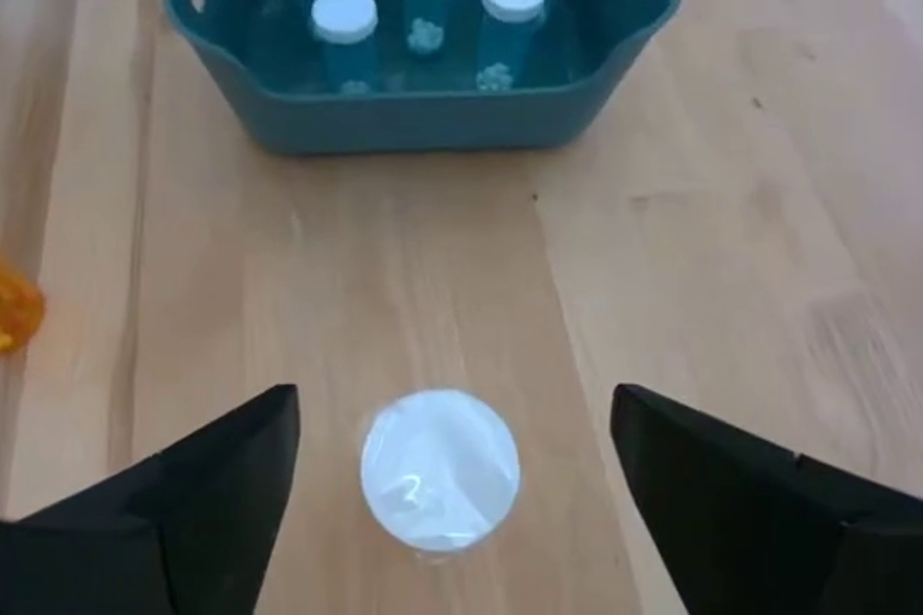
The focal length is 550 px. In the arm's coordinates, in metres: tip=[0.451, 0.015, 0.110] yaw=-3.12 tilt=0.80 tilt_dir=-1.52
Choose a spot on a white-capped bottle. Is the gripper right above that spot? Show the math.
White-capped bottle: pixel (440, 474)
Where the gripper would land: (444, 451)
Gap right in the picture: about -0.001 m
Gap up in the picture: about -0.006 m
Picture right, in the arm's axes = (cos(yaw), sin(yaw)) = (cos(-3.12), sin(-3.12)) = (-1.000, -0.022)
Picture up, in the arm's axes = (-sin(yaw), cos(yaw)) = (0.022, -1.000)
Move = gap right * picture right + gap up * picture up = -0.001 * (-1.000, -0.022) + (-0.006) * (0.022, -1.000) = (0.001, 0.006) m
Goal = tip + move = (0.451, 0.015) + (0.001, 0.006) = (0.452, 0.021) m
Length of the move = sqrt(0.001^2 + 0.006^2) = 0.006 m
Lined up (within 0.02 m)? 0.006 < 0.02, so yes
